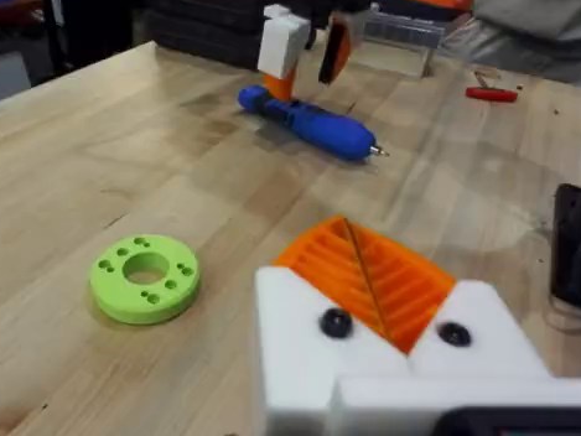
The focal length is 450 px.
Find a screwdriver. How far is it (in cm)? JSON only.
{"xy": [328, 130], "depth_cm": 54.7}
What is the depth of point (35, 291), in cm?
37.3
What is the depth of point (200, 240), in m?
0.43
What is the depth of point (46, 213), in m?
0.45
